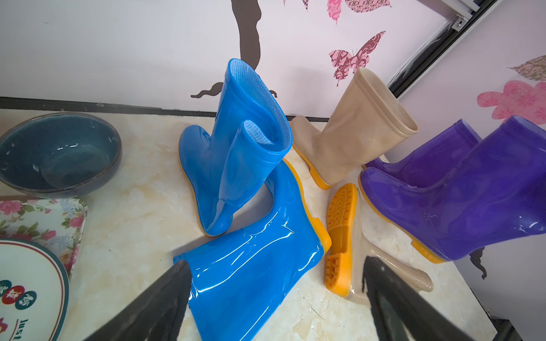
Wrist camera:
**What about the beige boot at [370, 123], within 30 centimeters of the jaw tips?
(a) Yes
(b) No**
b

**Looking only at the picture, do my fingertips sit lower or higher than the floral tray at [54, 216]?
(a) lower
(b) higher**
a

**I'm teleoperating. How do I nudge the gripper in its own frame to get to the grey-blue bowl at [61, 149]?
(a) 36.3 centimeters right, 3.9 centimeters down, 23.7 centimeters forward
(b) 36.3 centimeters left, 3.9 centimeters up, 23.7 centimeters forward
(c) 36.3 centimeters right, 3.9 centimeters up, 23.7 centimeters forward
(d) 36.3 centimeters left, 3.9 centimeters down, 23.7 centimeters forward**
d

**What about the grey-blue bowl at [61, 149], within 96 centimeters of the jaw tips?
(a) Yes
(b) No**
a

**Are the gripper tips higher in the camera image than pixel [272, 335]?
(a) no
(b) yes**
b

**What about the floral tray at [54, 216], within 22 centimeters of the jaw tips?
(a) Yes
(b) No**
b

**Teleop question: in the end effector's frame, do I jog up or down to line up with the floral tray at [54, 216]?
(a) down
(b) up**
a

